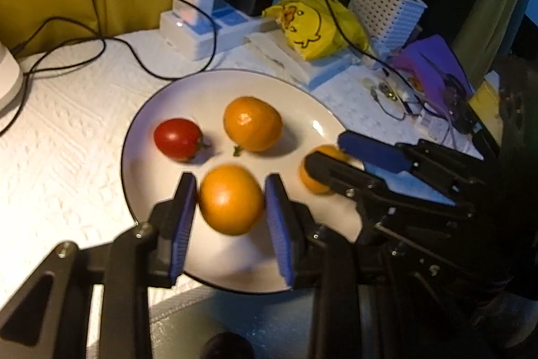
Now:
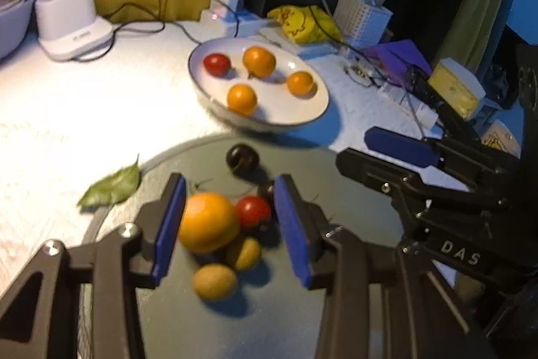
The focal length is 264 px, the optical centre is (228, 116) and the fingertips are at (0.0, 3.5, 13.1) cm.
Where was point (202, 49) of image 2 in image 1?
[153, 105]
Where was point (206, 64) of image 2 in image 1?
[159, 142]
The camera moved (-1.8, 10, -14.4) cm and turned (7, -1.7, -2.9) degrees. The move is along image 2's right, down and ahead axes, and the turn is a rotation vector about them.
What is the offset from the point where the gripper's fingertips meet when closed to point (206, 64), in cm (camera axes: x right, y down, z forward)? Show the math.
In image 1: (159, 142)
Lens distortion: small
Corrected for the turn = (159, 142) rotated by (-7, 1.7, 2.9) degrees = (164, 171)
Parallax in y = 171 - 64 = 107 px
Pixels from centre = 171 - 116 = 55 px
Depth = (focal length * move down - pixels from centre * move ahead) / parallax = (264 * 10 - 55 * (-14.4)) / 107 = (2640 - (-792)) / 107 = 3432 / 107 = 32.1 cm
Right of the camera = (x - centre x) * depth / focal length = (206 - 228) * 32.1 / 264 = -2.7 cm
Down from the camera = (y - centre y) * depth / focal length = (64 - 116) * 32.1 / 264 = -6.3 cm
From the fingertips = (right, down, depth) - fingertips = (-2.7, -6.3, 32.1) - (0.0, 3.5, 13.1) = (-2.7, -9.8, 19.0) cm
Between the fingers? no
